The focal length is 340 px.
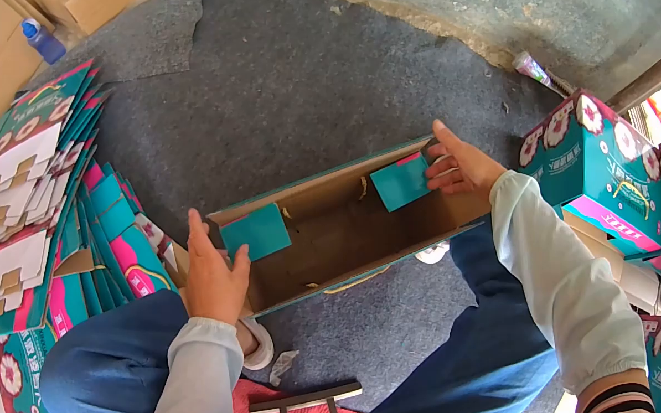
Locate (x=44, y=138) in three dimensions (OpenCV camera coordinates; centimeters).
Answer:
(-58.2, -14.4, 50.7)

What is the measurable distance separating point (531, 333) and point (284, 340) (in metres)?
0.50

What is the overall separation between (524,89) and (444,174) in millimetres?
587

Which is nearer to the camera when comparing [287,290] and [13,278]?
[13,278]

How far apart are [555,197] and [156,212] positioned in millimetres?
874

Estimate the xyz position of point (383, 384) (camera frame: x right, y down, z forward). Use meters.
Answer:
(0.121, 0.384, 0.664)

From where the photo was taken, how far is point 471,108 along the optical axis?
0.83m

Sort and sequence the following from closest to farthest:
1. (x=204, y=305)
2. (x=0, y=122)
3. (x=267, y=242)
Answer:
(x=204, y=305), (x=267, y=242), (x=0, y=122)

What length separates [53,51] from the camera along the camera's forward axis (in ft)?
2.35

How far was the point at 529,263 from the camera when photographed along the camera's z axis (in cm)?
32.2

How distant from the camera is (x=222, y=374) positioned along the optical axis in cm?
32.3

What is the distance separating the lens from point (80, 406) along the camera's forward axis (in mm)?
222

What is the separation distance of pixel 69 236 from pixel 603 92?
1340 mm

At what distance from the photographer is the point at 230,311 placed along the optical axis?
1.165 ft

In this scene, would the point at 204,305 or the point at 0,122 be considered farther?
the point at 0,122

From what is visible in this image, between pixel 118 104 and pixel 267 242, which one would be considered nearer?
pixel 267 242

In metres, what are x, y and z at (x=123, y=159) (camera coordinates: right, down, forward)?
(-0.514, -0.120, 0.732)

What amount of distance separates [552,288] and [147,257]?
68.8cm

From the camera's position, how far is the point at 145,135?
751 mm

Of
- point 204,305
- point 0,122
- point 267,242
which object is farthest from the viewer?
point 0,122

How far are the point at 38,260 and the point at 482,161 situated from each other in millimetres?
672

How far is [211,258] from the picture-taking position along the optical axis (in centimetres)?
36.5

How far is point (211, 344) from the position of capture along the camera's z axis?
0.33 m
